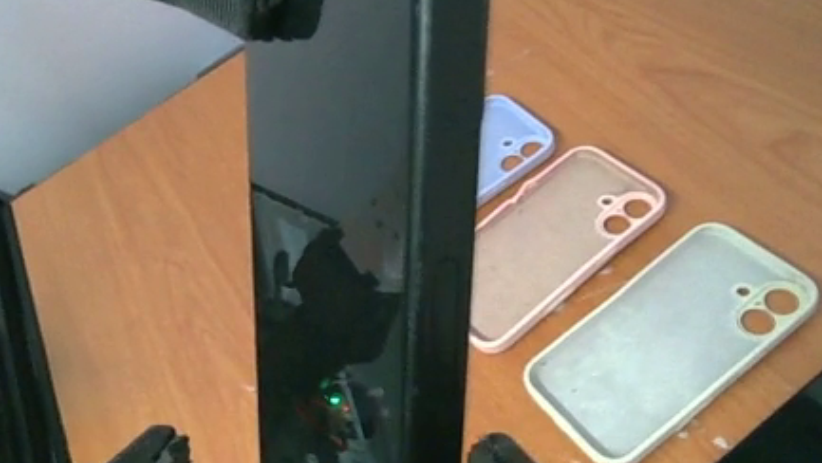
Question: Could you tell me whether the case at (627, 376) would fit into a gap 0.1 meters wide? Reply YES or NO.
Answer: YES

